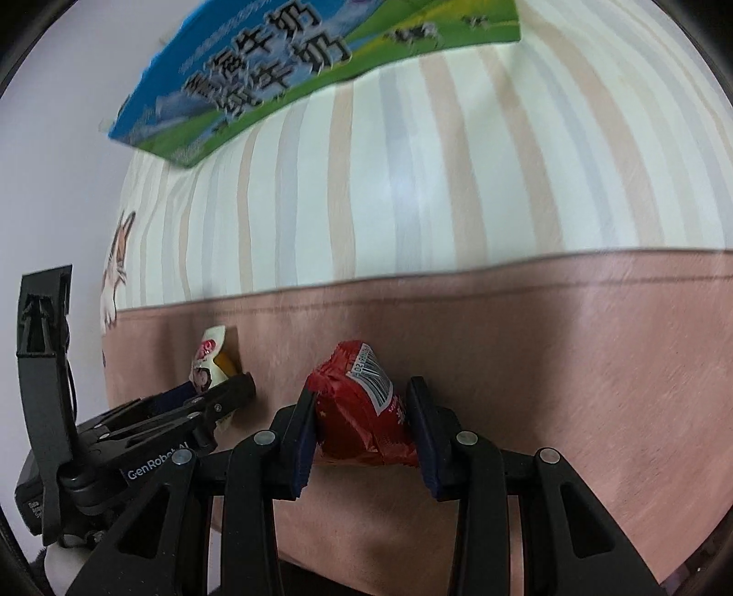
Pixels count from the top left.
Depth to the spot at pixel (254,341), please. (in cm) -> About 17.5 centimeters.
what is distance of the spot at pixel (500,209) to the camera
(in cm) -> Looks like 10.9 centimeters.
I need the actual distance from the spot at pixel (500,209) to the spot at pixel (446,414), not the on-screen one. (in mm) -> Approximately 88 millimeters.
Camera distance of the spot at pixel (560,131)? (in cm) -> The spot at pixel (560,131) sits about 9.1 centimeters away.
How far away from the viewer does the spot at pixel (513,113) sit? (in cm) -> I'd say 10.2 centimeters.
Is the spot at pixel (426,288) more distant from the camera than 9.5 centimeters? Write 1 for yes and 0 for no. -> 1
